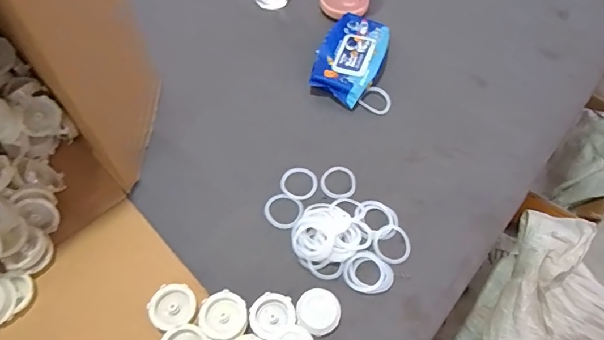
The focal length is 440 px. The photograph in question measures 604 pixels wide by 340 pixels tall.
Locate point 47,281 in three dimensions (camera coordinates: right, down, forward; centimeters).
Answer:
(-35.2, 15.5, 61.2)

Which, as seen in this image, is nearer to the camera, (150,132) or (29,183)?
(29,183)

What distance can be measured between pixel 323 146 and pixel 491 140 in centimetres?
29.0

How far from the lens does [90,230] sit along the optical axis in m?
0.656

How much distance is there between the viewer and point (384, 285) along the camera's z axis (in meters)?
0.614

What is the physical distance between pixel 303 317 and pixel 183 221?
0.776 feet

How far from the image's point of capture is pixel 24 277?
0.599 metres

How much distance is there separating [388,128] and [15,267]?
600 millimetres

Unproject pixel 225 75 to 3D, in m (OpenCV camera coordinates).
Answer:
(-0.143, -0.176, 0.827)

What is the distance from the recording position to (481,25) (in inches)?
37.58

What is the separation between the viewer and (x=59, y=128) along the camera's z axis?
0.679m

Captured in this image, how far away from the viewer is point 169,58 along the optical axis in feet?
2.650

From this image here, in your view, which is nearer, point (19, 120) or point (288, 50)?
point (19, 120)

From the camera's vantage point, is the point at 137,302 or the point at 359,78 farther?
the point at 359,78

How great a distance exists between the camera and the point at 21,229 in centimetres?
61.0

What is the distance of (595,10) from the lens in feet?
3.208

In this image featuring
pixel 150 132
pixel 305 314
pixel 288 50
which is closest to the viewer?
pixel 305 314

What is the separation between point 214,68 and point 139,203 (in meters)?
0.295

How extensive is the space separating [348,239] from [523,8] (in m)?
0.717

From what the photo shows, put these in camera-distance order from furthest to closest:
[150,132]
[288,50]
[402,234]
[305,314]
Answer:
[288,50], [150,132], [402,234], [305,314]

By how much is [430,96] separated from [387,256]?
0.332 meters

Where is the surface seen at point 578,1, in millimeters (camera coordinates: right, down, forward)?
(626, -381, 994)

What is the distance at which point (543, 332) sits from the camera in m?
0.777
